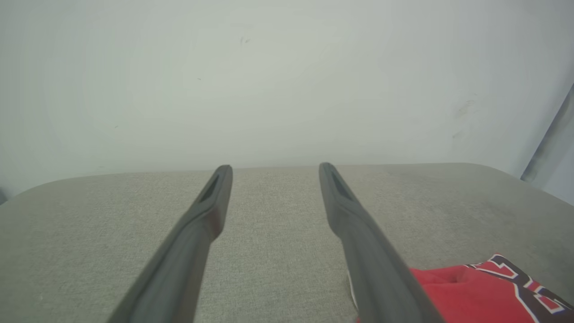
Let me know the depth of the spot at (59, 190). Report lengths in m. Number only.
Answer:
0.360
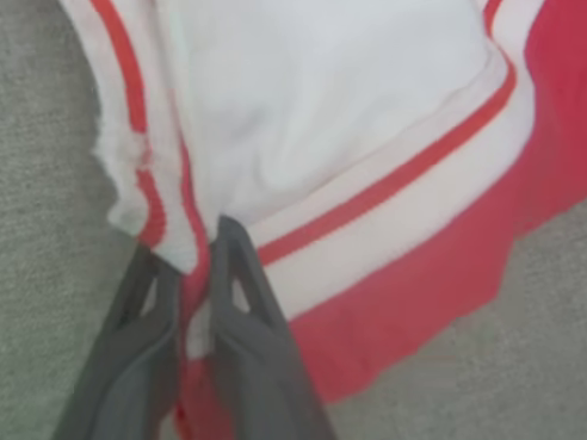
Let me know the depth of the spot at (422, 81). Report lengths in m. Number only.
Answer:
0.132
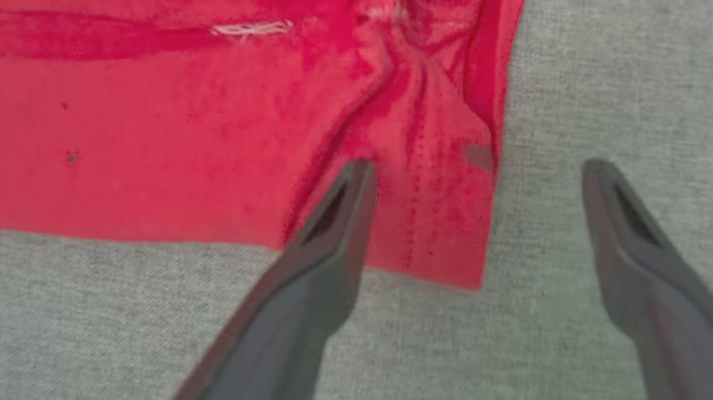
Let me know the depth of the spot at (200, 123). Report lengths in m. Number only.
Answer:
0.139
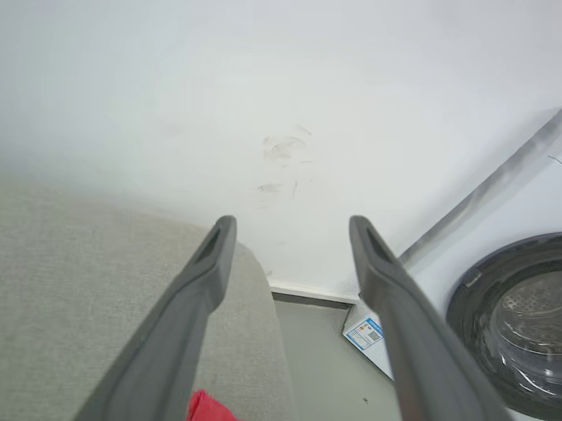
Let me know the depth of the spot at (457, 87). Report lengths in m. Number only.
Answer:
0.535
